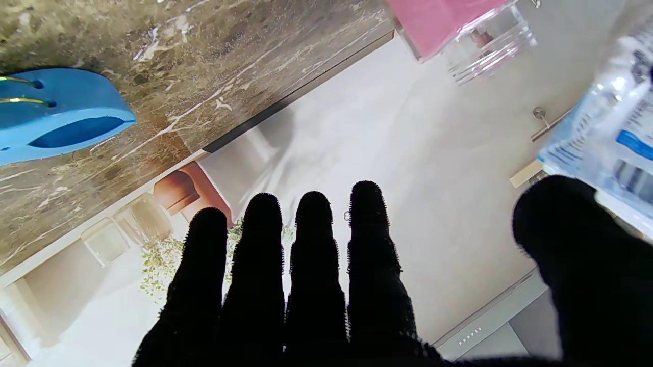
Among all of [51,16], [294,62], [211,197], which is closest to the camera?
[51,16]

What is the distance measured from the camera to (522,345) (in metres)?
0.62

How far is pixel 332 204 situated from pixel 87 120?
487 mm

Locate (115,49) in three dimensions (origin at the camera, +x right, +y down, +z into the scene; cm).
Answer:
(-12.3, -8.1, 16.7)

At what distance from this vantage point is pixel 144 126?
10.92 inches

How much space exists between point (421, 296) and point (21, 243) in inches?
27.68

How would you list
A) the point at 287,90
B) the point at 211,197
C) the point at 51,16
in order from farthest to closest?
the point at 211,197 > the point at 287,90 > the point at 51,16

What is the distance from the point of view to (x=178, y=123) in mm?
320

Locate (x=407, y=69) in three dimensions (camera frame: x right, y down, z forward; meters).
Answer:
(0.208, -0.260, 0.640)

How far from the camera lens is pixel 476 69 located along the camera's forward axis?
162mm

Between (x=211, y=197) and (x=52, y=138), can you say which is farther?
(x=211, y=197)

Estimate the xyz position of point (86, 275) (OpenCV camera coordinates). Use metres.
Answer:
(-0.456, 0.185, 0.546)

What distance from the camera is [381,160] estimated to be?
0.63m

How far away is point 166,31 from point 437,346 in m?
0.72

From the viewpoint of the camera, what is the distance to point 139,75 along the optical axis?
0.665 ft

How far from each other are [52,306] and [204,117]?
0.53m

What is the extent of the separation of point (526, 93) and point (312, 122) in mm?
507

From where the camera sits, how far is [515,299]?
61.4 cm

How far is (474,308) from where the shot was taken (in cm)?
62.0

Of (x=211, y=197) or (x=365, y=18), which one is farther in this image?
(x=211, y=197)

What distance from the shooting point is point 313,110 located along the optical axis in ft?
2.02

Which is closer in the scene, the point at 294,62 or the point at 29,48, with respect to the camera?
the point at 29,48
